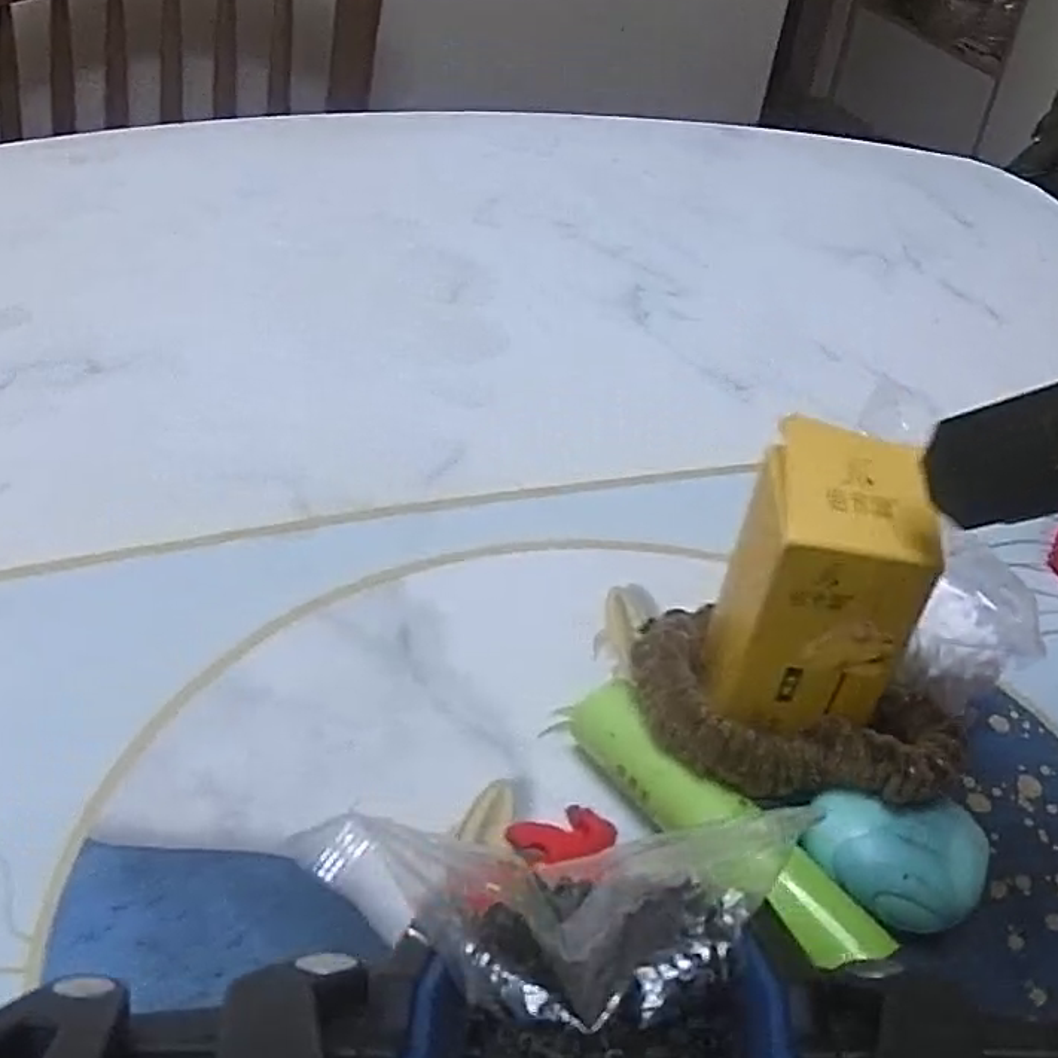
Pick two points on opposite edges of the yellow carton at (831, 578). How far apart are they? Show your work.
Physical size ≈ 5.7 cm
Endpoints: (786, 729), (873, 440)
Apparent size = √((873 - 786)² + (729 - 440)²) = 302 px
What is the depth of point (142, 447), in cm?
28.7
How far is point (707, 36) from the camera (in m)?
1.20
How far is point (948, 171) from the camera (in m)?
0.57
